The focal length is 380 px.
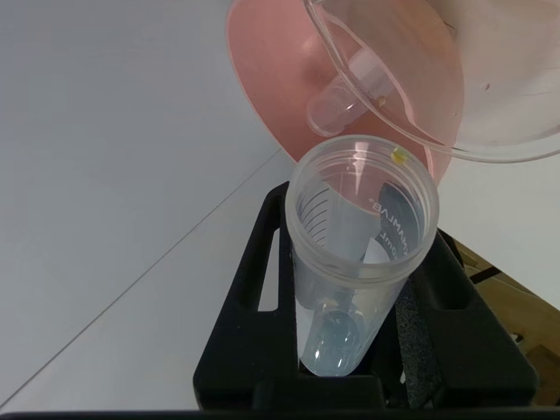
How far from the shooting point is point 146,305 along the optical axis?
424 millimetres

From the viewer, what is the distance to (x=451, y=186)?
298mm

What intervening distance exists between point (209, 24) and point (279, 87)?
0.08m

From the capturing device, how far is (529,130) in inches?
8.08

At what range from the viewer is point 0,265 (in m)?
0.29

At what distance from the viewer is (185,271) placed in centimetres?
44.1

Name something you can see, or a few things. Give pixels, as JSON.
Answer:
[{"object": "emptied tube", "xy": [356, 245]}]

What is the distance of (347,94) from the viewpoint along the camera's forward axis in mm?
244

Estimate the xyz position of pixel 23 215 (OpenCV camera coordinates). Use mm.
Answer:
(-178, 4, 276)

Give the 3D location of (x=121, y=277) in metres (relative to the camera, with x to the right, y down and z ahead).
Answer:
(-0.153, 0.066, 0.377)

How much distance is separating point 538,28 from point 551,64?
0.063 feet

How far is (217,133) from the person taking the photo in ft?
1.18

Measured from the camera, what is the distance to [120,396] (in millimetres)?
487

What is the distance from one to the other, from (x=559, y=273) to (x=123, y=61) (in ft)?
1.16

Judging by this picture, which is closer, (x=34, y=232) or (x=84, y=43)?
(x=84, y=43)

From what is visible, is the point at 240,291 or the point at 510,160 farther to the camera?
the point at 510,160

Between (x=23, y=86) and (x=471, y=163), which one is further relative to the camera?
(x=471, y=163)

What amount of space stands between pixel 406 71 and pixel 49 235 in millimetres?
282
